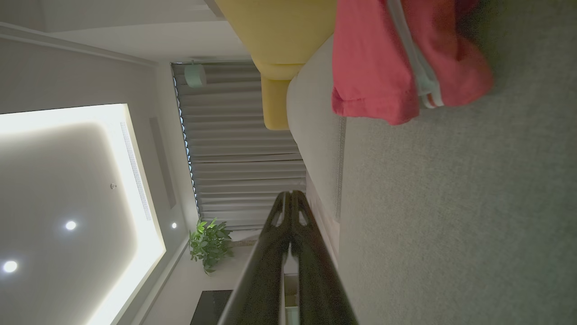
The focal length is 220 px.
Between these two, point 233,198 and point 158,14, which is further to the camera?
point 233,198

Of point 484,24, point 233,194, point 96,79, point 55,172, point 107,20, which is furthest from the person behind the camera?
point 233,194

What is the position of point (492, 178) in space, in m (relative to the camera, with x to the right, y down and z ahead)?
(0.110, -0.001, 0.116)

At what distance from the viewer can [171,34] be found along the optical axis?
174.9 cm

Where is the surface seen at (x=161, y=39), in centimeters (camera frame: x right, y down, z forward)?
(-110.6, -122.5, 187.8)

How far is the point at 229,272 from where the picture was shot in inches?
128.96

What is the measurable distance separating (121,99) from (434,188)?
3342 mm

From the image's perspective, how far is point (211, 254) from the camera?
3393mm

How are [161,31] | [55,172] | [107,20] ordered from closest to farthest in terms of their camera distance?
[107,20], [161,31], [55,172]

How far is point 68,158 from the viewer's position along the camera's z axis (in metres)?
2.061

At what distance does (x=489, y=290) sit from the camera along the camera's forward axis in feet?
0.394

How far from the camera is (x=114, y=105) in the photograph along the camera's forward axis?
8.037ft

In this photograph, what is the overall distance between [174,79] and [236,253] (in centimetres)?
285.5

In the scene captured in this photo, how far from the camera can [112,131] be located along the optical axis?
2.588 m

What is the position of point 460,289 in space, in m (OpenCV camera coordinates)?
(0.111, 0.070, 0.139)

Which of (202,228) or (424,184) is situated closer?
(424,184)

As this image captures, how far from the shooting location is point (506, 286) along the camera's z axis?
0.111m

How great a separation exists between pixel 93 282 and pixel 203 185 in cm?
200.7

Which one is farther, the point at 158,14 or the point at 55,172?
the point at 55,172

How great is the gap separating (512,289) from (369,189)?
0.164 meters

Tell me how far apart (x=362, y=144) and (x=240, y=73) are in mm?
3496

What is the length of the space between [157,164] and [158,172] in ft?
0.407

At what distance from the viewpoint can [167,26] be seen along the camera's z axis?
5.060 feet
